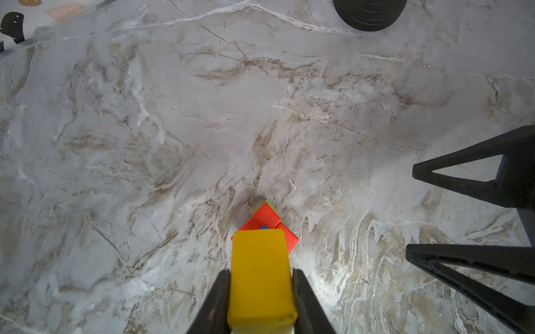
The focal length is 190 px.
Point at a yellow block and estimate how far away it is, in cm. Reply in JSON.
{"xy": [262, 311], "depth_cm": 7.9}
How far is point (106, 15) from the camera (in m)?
0.315
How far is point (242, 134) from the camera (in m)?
0.288
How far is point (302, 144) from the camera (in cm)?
28.5
